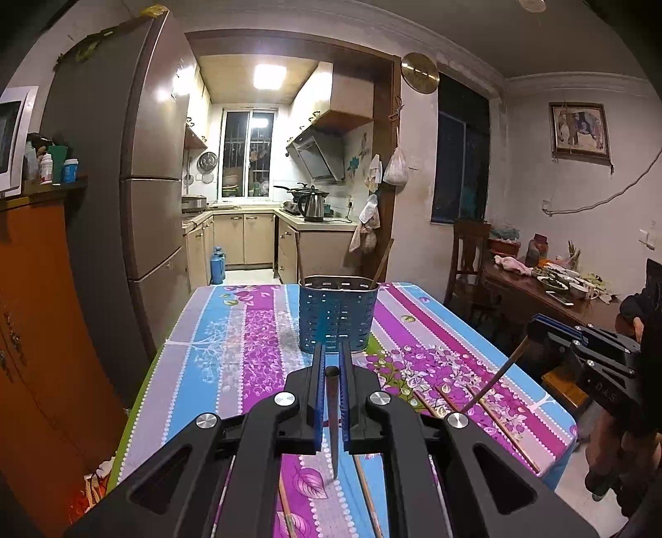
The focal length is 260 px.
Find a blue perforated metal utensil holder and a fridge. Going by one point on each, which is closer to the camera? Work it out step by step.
Blue perforated metal utensil holder: at (336, 307), depth ≈ 47.4 cm
Fridge: at (141, 281), depth ≈ 71.9 cm
Depths: 47.4 < 71.9
Closer: blue perforated metal utensil holder
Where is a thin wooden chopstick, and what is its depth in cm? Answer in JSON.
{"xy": [357, 462], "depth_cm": 27.3}
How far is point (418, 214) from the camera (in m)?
1.748
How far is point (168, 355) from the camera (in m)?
0.434
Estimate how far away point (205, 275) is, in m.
2.305
